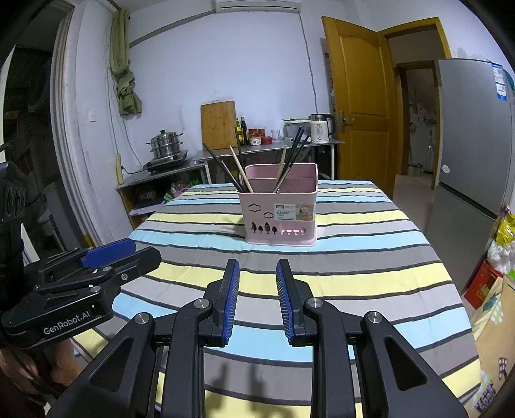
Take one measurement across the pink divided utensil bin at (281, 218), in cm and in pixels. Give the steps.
True size ≈ 13.8 cm
Edge pixels: (240, 203), (315, 205)
Size in the image = √((315 − 240)² + (205 − 203)²) = 75 px
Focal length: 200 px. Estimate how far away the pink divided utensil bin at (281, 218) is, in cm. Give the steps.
Distance from the camera = focal length × true size ÷ size in the image = 200 × 13.8 ÷ 75 = 36.8 cm
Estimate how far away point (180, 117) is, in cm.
155.3
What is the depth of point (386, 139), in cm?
158.3
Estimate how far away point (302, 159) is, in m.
1.76
